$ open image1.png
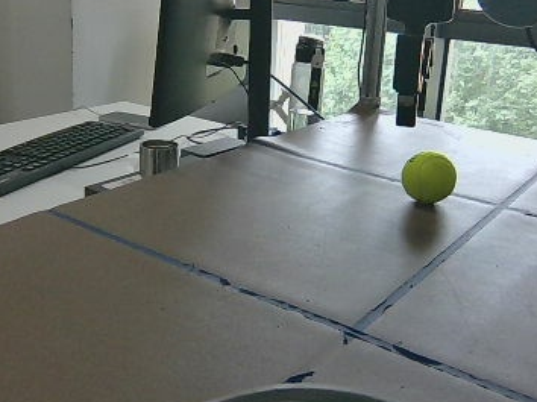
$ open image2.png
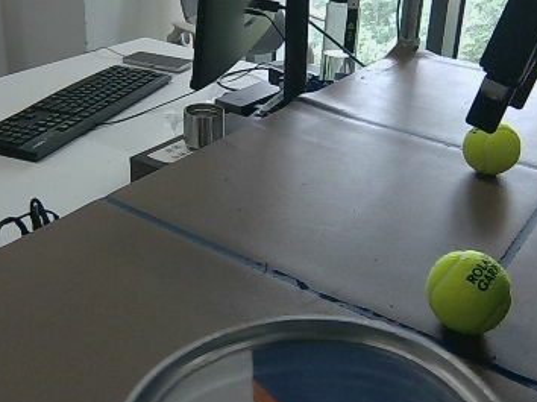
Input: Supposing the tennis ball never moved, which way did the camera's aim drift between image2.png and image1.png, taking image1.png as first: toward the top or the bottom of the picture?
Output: the top
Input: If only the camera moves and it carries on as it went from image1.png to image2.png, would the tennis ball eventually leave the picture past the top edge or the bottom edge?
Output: the bottom edge
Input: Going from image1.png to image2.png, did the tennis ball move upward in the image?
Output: no
